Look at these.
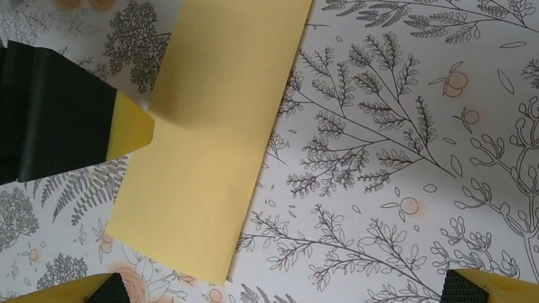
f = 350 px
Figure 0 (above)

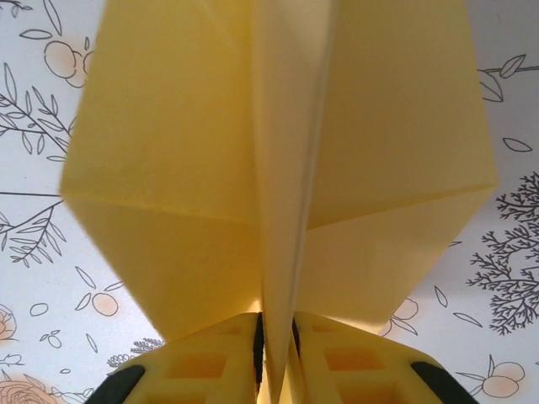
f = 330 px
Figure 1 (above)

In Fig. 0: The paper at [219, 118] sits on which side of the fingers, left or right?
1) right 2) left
2
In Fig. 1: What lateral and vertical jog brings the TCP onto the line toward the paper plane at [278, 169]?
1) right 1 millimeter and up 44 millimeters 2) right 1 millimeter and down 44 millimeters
1
